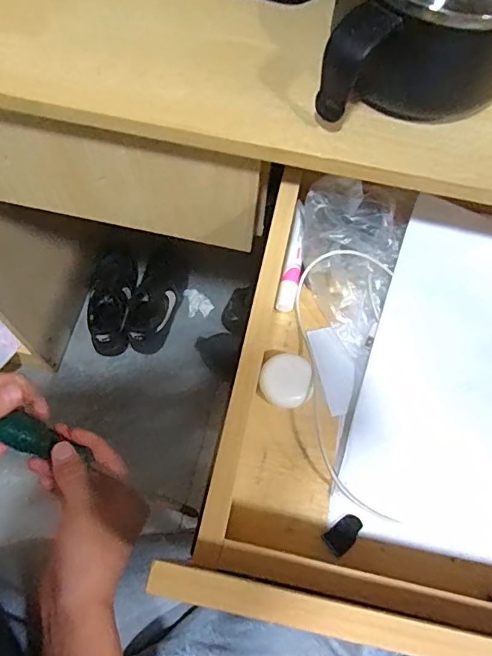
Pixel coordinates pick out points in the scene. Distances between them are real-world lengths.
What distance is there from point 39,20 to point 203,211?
20.6 centimetres

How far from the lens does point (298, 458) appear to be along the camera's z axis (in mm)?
401

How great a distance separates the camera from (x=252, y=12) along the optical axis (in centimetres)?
42.7

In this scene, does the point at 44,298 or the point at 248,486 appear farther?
the point at 44,298

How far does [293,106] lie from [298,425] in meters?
0.257

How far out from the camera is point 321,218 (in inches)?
17.25

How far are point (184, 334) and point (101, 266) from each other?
9.41 inches

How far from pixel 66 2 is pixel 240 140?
21.3 centimetres

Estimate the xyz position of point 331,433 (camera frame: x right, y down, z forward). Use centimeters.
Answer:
(7.4, 9.2, 41.1)

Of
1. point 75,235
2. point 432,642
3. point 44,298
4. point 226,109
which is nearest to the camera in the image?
point 432,642

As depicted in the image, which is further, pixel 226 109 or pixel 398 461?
pixel 398 461

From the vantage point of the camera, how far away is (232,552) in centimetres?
29.8

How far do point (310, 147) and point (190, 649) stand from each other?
0.402 metres

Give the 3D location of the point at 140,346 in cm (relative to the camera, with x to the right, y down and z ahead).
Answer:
(-23.1, 4.2, 105.0)

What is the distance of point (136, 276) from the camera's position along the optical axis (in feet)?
3.546

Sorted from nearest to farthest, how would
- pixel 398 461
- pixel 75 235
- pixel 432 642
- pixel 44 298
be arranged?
1. pixel 432 642
2. pixel 398 461
3. pixel 44 298
4. pixel 75 235

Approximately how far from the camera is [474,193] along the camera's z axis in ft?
1.177

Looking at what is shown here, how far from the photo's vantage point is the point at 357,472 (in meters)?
0.453

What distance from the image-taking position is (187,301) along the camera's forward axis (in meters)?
1.100

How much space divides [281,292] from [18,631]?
351 mm

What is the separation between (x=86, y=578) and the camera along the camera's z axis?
34.2cm

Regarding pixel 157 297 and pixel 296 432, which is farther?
pixel 157 297

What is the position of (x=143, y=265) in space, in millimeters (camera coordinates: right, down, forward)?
(-232, -139, 1095)
